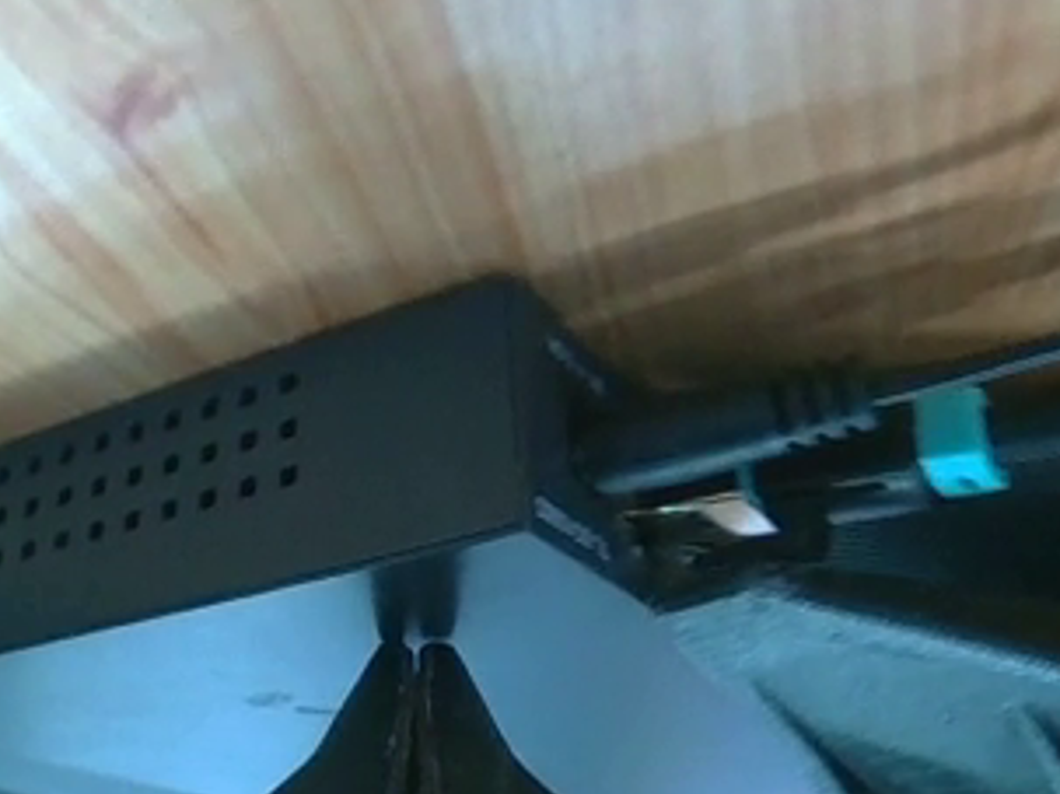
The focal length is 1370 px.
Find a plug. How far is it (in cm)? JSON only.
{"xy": [960, 449], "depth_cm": 12.9}
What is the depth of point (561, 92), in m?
0.105
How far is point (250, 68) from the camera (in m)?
0.101
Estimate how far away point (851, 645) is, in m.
0.130
